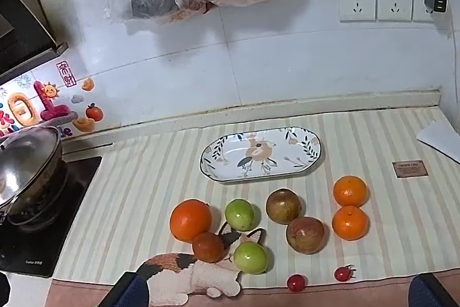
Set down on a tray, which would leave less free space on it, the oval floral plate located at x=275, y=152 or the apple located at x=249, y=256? the oval floral plate
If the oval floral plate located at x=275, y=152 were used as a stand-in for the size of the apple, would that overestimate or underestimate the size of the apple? overestimate
